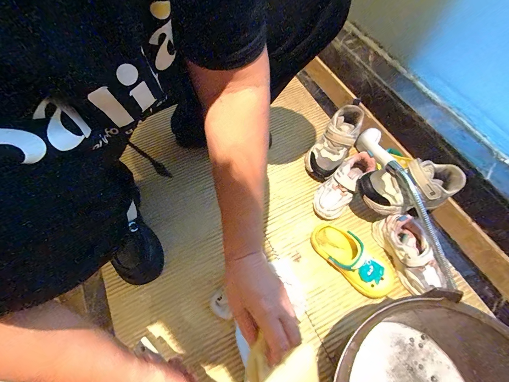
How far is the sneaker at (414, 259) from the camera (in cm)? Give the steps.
Edges: (390, 215), (425, 292)
True size across the view ≈ 16.5 cm
Size in the image = sqrt((425 - 390)^2 + (292 - 215)^2) = 85 px
Focal length ≈ 240 px
Depth = focal length * true size / size in the image = 240 * 16.5 / 85 = 46.6 cm
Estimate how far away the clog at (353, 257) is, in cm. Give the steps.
Edges: (314, 228), (390, 292)
True size across the view ≈ 19.7 cm
Size in the image = sqrt((390 - 314)^2 + (292 - 228)^2) = 99 px
Depth = focal length * true size / size in the image = 240 * 19.7 / 99 = 47.8 cm
